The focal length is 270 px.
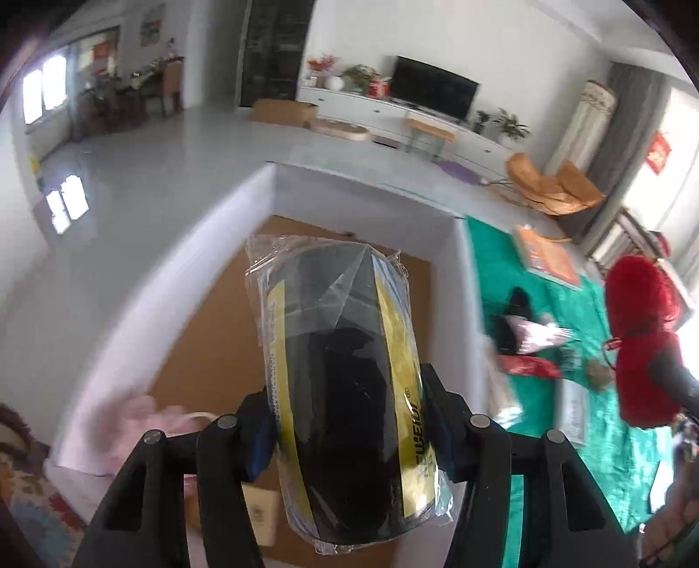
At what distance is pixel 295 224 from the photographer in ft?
1.352

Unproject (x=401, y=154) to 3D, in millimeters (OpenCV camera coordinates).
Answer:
(442, -1356, 2217)

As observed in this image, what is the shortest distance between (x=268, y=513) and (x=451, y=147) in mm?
2938

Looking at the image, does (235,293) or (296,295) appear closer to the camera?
(296,295)

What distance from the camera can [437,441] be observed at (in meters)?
0.079

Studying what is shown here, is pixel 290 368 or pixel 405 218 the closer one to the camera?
pixel 290 368

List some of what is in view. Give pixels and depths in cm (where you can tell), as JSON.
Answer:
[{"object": "skein", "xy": [642, 341]}, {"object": "white-walled box", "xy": [455, 271], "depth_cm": 32.4}]

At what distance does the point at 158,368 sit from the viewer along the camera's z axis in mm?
222

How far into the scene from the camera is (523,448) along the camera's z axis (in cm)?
6.5

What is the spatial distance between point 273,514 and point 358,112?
296.7cm

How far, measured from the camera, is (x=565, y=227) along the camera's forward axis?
83.82 inches

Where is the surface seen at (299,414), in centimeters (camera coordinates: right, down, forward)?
(-1.8, 3.8, 8.3)

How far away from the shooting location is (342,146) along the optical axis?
81.71 inches

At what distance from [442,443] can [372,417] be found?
0.98 inches

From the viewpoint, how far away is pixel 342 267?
0.104m

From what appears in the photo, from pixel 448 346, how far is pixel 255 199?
1.024 feet

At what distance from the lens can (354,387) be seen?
0.279ft

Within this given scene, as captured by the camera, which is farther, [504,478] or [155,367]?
[155,367]
